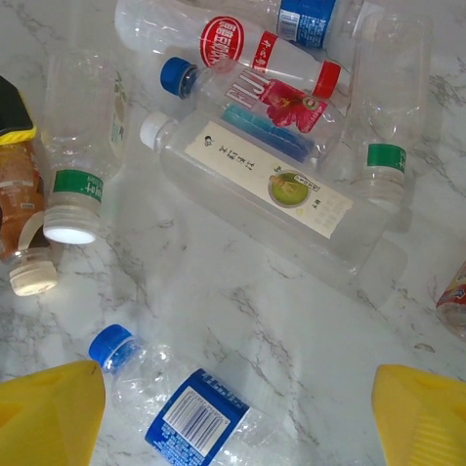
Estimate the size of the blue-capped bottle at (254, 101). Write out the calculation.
True span ≈ 16.1 cm
Edge pixels: (171, 58), (336, 144)
Span in the image = √((336 - 171)² + (144 - 58)²) = 186 px
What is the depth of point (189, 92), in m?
0.342
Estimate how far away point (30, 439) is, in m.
0.063
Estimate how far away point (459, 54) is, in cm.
37.1
